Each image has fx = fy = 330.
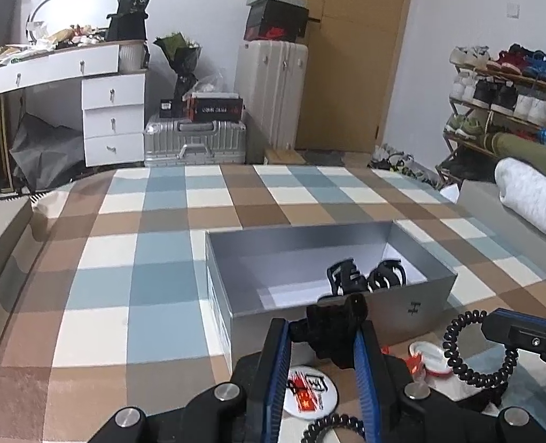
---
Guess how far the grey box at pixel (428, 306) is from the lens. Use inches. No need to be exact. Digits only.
9
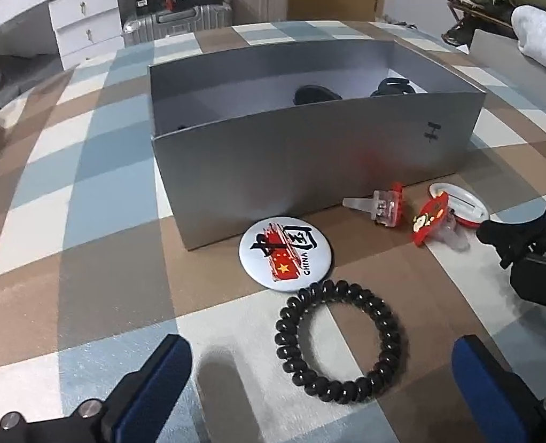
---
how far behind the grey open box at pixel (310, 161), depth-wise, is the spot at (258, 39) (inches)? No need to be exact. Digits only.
10
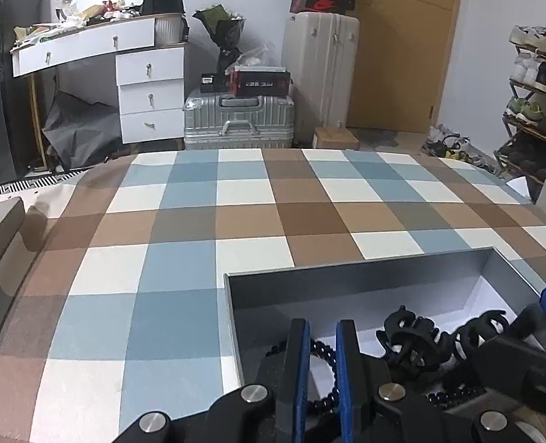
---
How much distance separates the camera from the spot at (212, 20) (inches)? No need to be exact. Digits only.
58
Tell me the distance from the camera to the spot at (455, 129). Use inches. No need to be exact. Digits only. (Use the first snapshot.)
59
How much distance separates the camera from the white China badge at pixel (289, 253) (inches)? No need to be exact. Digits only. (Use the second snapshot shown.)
6
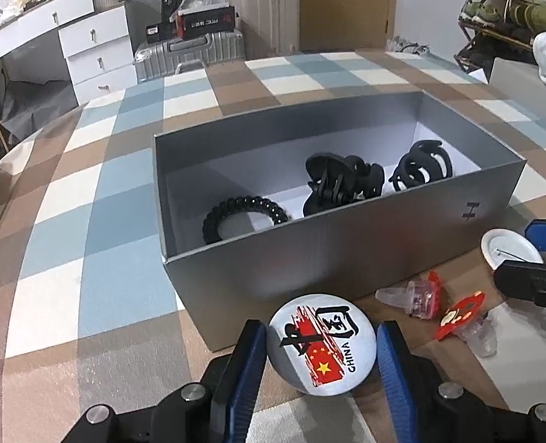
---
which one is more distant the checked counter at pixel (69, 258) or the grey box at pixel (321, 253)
checked counter
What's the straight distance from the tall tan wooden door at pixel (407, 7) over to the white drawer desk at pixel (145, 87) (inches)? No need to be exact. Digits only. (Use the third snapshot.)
67
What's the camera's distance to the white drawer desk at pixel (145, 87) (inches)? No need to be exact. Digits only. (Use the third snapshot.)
56
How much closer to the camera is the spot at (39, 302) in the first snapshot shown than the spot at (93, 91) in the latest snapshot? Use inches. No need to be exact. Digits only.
44
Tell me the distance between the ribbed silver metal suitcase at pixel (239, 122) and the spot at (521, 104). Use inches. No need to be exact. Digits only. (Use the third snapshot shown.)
53
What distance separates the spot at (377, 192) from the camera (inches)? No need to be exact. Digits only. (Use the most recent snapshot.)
7
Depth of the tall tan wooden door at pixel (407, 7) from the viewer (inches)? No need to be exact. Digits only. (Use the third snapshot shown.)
68
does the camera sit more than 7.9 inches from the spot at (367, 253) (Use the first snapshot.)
Yes.
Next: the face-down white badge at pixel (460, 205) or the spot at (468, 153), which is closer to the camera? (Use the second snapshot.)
face-down white badge at pixel (460, 205)
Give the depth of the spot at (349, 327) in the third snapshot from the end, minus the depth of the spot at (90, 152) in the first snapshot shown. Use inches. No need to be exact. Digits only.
-55
